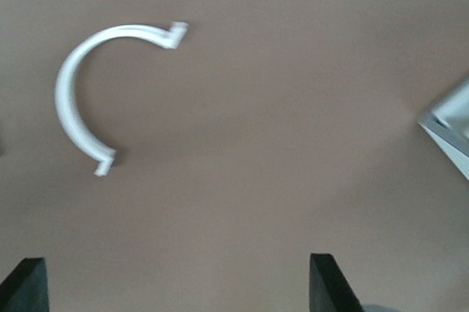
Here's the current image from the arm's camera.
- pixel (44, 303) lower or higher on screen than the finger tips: lower
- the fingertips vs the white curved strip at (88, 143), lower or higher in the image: lower
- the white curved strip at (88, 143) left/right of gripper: left
